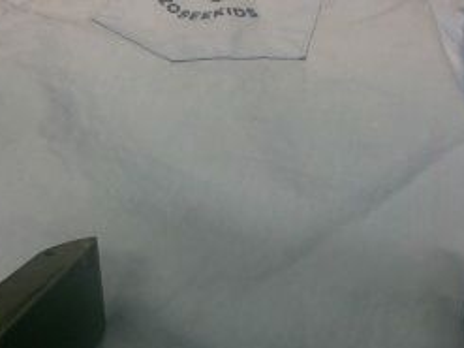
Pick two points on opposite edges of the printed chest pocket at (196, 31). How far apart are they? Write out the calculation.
Physical span ≈ 7.7 cm
Endpoints: (111, 31), (312, 31)
Span in pixels = 312 - 111 = 201 px
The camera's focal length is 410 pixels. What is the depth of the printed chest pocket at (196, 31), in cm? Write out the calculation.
Distance = focal length * physical span / span in pixels = 410 * 7.7 / 201 = 15.7 cm
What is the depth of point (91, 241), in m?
0.08
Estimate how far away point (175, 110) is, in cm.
13.5
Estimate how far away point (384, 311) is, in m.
0.10
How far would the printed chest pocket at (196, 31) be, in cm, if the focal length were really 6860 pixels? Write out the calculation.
Distance = focal length * physical span / span in pixels = 6860 * 7.7 / 201 = 262.8 cm
